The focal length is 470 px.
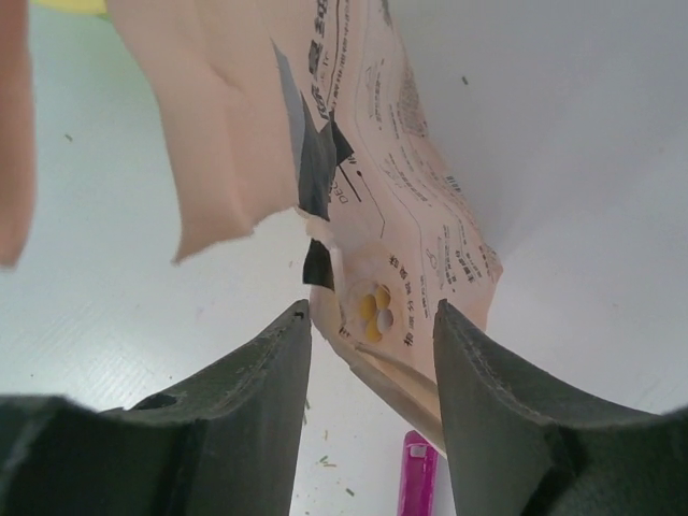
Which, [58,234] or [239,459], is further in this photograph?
[58,234]

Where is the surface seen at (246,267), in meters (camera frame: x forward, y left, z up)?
(0.342, 0.070, -0.007)

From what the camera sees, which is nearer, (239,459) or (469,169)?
(239,459)

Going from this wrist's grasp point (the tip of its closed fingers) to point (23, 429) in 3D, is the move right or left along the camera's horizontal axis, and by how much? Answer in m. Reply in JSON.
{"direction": "left", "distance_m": 0.032}

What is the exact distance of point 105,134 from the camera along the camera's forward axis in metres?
0.352

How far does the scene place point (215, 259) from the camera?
0.344 metres

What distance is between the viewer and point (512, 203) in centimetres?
33.5

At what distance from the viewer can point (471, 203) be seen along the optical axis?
13.24 inches

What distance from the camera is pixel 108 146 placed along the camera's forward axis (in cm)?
35.2

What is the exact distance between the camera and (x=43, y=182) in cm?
35.3

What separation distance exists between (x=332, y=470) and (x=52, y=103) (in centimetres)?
33.7

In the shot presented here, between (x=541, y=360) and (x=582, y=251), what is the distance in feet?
0.283

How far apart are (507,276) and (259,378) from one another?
27.9cm

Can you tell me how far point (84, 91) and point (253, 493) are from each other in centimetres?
36.6

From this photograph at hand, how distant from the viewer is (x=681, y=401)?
1.051 ft

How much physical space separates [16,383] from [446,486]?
0.316 m

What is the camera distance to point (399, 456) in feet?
1.078

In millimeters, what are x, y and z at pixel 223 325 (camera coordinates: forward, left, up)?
(340, 86, -48)

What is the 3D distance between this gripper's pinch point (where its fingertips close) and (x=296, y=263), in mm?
196

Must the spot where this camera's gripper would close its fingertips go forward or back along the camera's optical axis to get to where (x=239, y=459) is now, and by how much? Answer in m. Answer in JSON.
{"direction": "back", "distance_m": 0.080}

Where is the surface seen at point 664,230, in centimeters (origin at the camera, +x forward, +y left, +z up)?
(32.7, -24.0, 2.1)

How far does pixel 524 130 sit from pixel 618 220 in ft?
0.320

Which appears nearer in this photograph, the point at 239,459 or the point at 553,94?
the point at 239,459

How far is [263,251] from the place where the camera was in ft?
1.121

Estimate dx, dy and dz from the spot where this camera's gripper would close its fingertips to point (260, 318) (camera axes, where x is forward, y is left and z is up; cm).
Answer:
(19.0, 6.9, -2.7)
